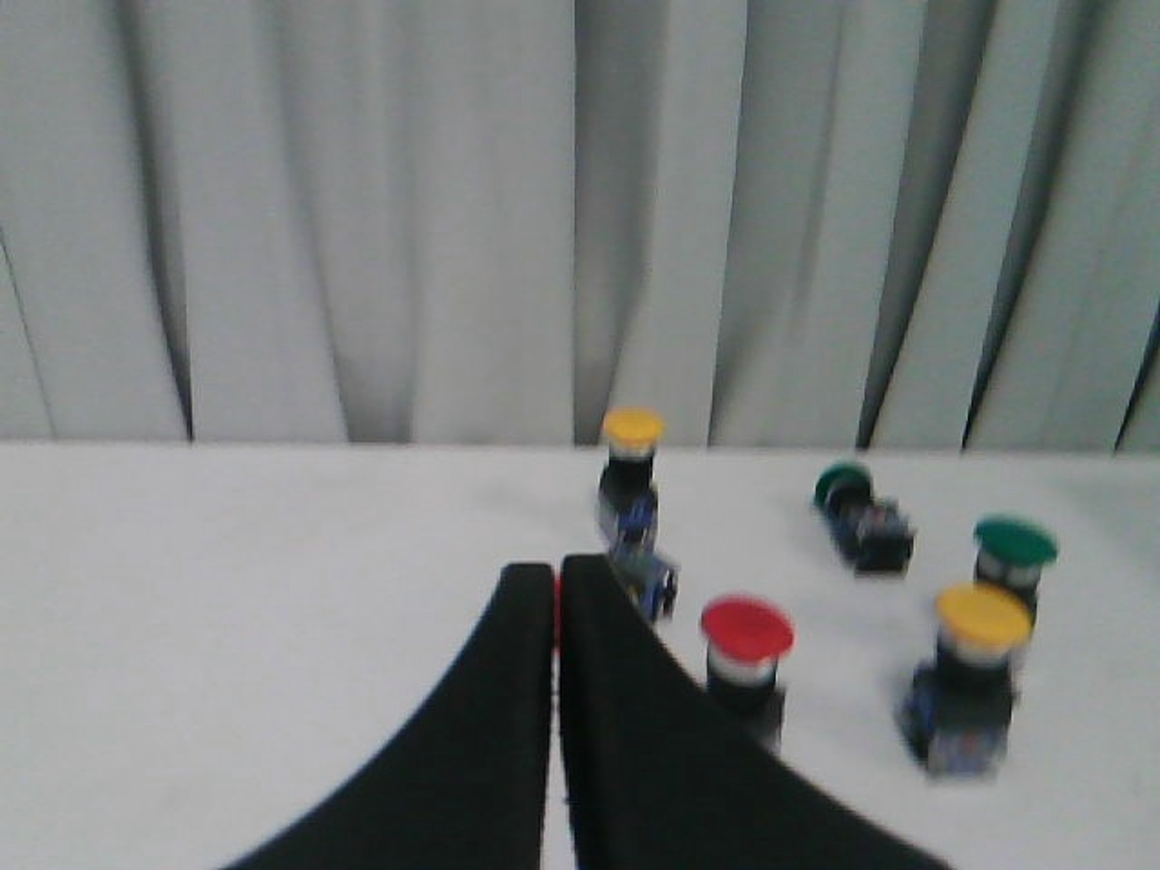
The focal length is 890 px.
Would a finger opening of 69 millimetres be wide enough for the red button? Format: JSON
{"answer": true}

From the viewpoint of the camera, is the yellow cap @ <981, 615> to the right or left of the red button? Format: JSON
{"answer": "right"}

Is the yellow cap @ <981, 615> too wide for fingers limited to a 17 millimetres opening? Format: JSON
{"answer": true}

